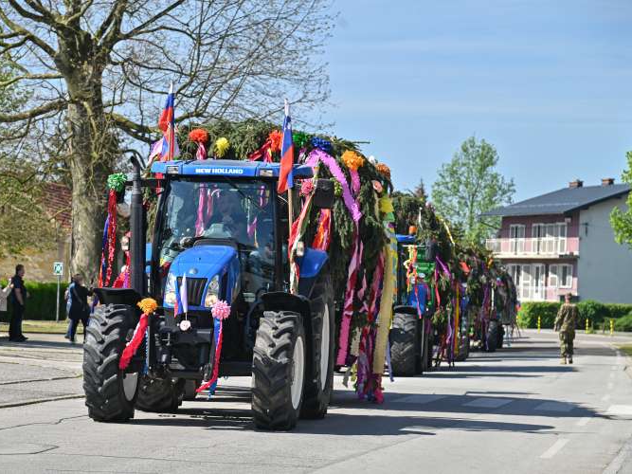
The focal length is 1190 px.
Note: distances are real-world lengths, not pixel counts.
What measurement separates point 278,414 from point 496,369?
56.4 ft

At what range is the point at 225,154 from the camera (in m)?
16.3

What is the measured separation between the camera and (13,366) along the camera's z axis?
63.6 ft

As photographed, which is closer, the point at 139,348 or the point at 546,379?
the point at 139,348

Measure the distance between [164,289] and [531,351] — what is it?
31736mm

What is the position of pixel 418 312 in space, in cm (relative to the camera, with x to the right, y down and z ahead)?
(204, 150, 2370)

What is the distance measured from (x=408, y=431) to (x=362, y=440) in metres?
1.19

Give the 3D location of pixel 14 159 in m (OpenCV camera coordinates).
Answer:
(-7.21, -1.85, 28.37)

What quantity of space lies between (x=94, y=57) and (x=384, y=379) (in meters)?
11.0

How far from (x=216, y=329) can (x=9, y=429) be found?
2216 millimetres

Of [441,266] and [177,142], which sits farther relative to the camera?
[441,266]

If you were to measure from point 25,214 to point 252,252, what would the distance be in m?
29.2

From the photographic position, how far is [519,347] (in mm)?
46741

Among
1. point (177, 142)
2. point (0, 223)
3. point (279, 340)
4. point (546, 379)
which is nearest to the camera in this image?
point (279, 340)

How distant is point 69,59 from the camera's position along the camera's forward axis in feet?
92.1

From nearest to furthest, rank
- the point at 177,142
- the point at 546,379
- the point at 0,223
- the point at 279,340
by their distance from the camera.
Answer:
the point at 279,340 < the point at 177,142 < the point at 546,379 < the point at 0,223

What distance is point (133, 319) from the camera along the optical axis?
39.0 ft

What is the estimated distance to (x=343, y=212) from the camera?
16601 mm

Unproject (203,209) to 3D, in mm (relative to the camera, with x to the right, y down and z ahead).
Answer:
(-1233, -295, 12992)

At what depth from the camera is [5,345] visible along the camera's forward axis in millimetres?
25503

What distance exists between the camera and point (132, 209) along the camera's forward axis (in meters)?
12.6

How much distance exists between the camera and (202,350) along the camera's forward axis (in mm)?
11892
